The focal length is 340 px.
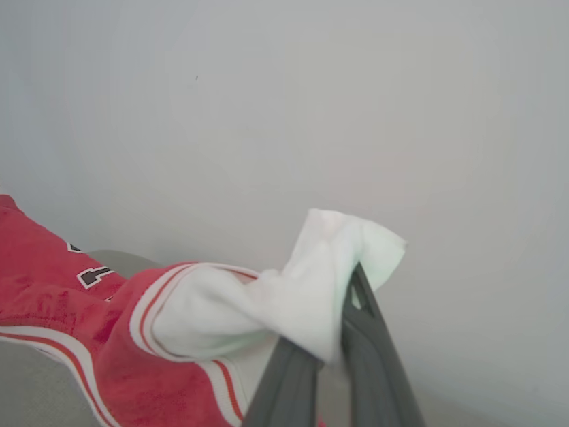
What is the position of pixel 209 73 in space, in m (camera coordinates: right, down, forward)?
(-0.113, -0.215, 0.533)

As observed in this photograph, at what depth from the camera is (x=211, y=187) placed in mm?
672

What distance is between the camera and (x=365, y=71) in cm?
41.3

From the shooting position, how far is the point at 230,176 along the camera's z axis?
0.629 metres

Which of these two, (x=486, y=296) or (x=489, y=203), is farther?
(x=486, y=296)

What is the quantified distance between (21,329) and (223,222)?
20.29 inches

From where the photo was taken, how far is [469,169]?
40.5 centimetres

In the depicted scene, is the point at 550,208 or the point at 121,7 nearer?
the point at 550,208

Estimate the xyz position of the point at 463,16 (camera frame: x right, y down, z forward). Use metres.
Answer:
(0.190, -0.210, 0.334)

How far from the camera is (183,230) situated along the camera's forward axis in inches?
31.34

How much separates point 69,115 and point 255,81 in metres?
0.486

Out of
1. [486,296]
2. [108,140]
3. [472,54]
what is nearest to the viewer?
[472,54]

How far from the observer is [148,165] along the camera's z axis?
73.3cm

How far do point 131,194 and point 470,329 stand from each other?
0.743 m

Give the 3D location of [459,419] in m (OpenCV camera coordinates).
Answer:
(0.234, 0.277, 0.430)

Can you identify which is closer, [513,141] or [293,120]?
[513,141]

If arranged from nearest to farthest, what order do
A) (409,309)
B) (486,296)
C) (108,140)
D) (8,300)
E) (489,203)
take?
(8,300) → (489,203) → (486,296) → (409,309) → (108,140)

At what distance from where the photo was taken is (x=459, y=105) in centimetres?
37.6

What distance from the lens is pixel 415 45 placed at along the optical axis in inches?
14.59

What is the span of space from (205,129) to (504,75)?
1.496 feet

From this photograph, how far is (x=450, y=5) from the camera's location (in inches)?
13.20

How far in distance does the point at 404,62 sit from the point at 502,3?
4.44 inches

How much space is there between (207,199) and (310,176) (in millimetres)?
251
